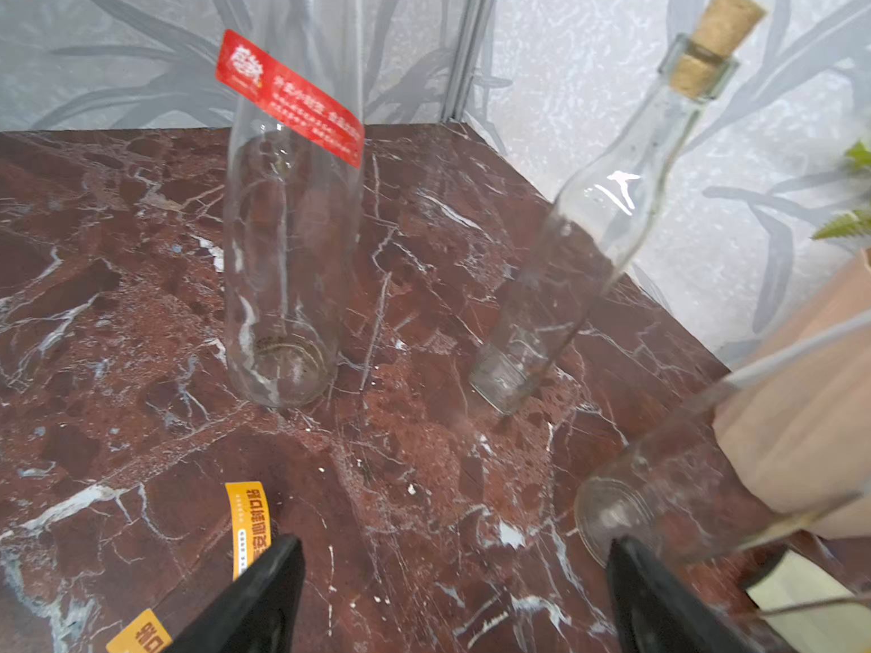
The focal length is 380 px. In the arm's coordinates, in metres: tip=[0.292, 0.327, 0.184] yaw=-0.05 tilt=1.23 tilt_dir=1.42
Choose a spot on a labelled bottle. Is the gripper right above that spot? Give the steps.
Labelled bottle: pixel (287, 239)
Spot straight below the gripper: (376, 644)
Error right in the picture ≈ -0.085 m
Error up in the picture ≈ 0.147 m
Picture right, in the arm's axes = (cos(yaw), sin(yaw)) = (cos(-0.05), sin(-0.05)) = (0.999, -0.050)
Picture up, in the arm's axes = (-sin(yaw), cos(yaw)) = (0.050, 0.999)
Move = error right × picture right + error up × picture up = -0.085 × (0.999, -0.050) + 0.147 × (0.050, 0.999) = (-0.078, 0.151) m
New position = tip + move = (0.292, 0.327) + (-0.078, 0.151) = (0.214, 0.478) m
Distance to move = √((-0.078)² + 0.151²) = 0.170 m
Lined up (within 0.02 m)? 0.170 ≥ 0.02, so no
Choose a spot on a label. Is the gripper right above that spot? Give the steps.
Label: pixel (289, 99)
Spot straight below the gripper: (376, 644)
Error right in the picture ≈ -0.085 m
Error up in the picture ≈ 0.159 m
Picture right, in the arm's axes = (cos(yaw), sin(yaw)) = (cos(-0.05), sin(-0.05)) = (0.999, -0.050)
Picture up, in the arm's axes = (-sin(yaw), cos(yaw)) = (0.050, 0.999)
Move = error right × picture right + error up × picture up = -0.085 × (0.999, -0.050) + 0.159 × (0.050, 0.999) = (-0.077, 0.163) m
New position = tip + move = (0.292, 0.327) + (-0.077, 0.163) = (0.215, 0.490) m
Distance to move = √((-0.077)² + 0.163²) = 0.180 m
Lined up (within 0.02 m)? 0.180 ≥ 0.02, so no
